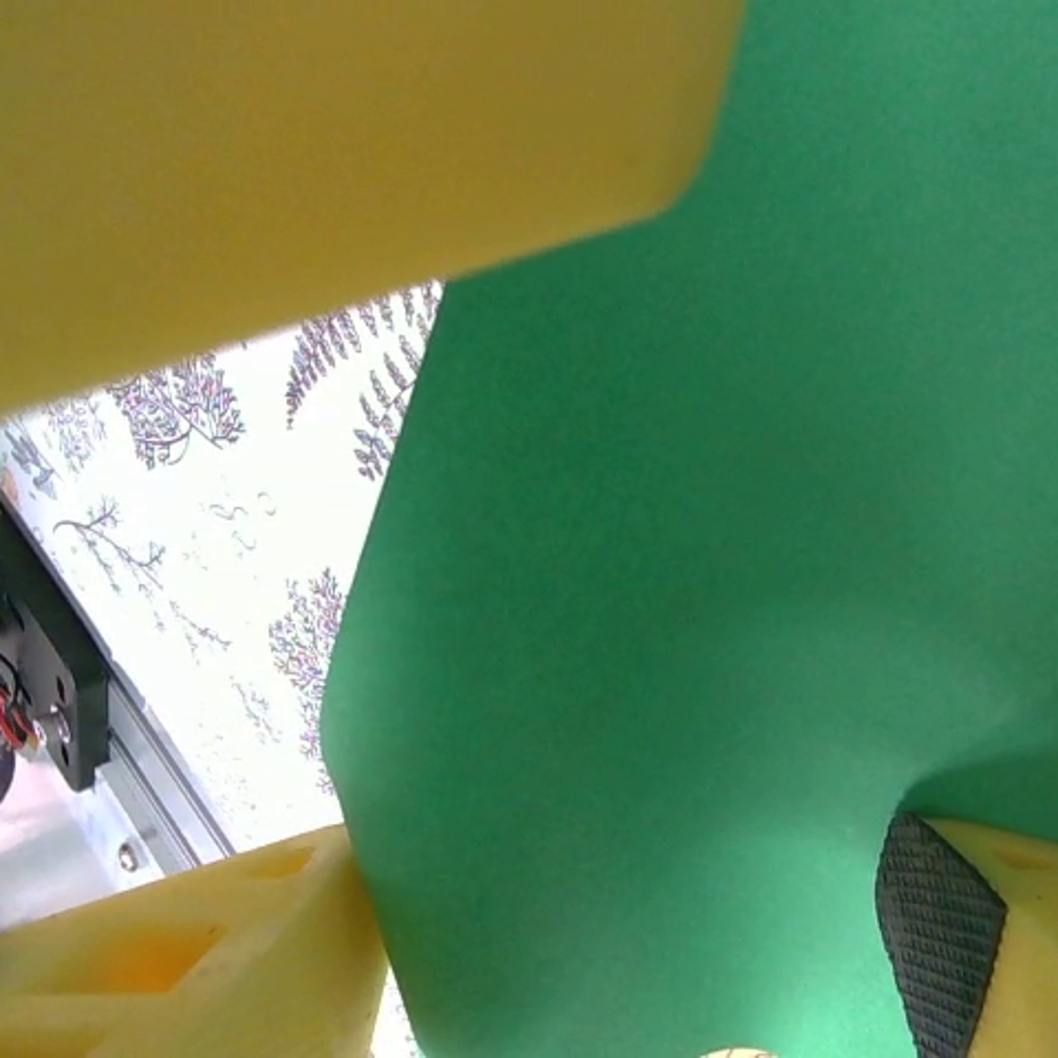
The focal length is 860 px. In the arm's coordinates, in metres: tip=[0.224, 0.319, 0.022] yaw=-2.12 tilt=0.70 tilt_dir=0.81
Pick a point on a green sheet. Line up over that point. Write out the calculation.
Green sheet: pixel (907, 472)
Where the gripper would land: (676, 839)
Offset right in the picture ≈ 0.020 m
Offset up in the picture ≈ 0.044 m
Picture right, in the arm's axes = (cos(yaw), sin(yaw)) = (cos(-2.12), sin(-2.12)) = (-0.522, -0.853)
Picture up, in the arm's axes = (-sin(yaw), cos(yaw)) = (0.853, -0.522)
Move = offset right × picture right + offset up × picture up = 0.020 × (-0.522, -0.853) + 0.044 × (0.853, -0.522) = (0.027, -0.040) m
New position = tip + move = (0.224, 0.319) + (0.027, -0.040) = (0.251, 0.279) m
Length of the move = √(0.027² + (-0.040)²) = 0.048 m
Lined up before moving (within 0.02 m)? 0.048 ≥ 0.02, so no
